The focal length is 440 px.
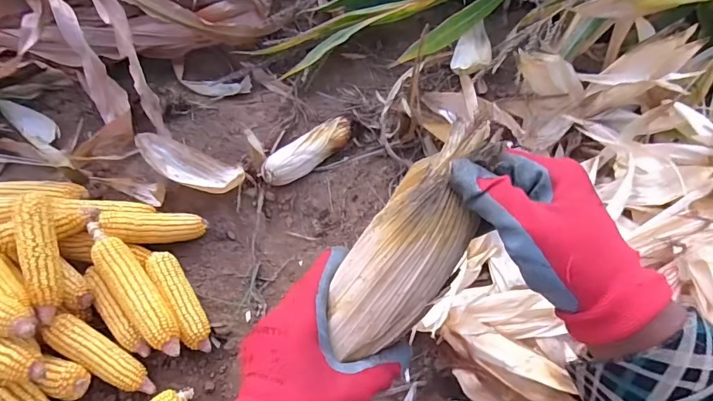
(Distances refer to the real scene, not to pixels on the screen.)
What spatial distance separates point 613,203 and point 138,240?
80.7 cm

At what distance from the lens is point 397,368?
0.978ft

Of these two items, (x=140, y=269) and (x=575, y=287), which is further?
(x=140, y=269)

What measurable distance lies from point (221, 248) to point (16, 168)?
0.489 metres

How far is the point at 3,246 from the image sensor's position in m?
0.683

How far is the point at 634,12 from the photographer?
89.3 cm

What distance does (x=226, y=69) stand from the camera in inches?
42.55

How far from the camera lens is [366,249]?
0.283m

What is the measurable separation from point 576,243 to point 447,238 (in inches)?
2.76

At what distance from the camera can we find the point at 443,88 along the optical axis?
1040 mm

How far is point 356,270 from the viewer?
285 millimetres

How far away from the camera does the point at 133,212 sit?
2.579 feet

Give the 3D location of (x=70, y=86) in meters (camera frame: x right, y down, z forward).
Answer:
(-0.650, -0.258, 0.998)

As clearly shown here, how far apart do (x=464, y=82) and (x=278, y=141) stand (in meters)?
0.418

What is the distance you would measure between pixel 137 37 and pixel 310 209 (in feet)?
1.870

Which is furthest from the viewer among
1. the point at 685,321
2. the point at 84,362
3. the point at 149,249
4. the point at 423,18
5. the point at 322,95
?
the point at 423,18

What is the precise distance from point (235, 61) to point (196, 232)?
485 millimetres

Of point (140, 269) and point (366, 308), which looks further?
point (140, 269)

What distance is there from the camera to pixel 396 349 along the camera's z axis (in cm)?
30.3

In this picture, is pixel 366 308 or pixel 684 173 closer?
pixel 366 308

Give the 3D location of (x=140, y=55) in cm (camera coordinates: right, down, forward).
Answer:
(-49.2, -32.9, 101.0)

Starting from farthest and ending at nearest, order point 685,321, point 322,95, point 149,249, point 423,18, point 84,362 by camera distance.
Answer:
1. point 423,18
2. point 322,95
3. point 149,249
4. point 84,362
5. point 685,321

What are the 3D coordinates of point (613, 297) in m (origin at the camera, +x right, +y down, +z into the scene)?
(0.139, 0.053, 0.243)
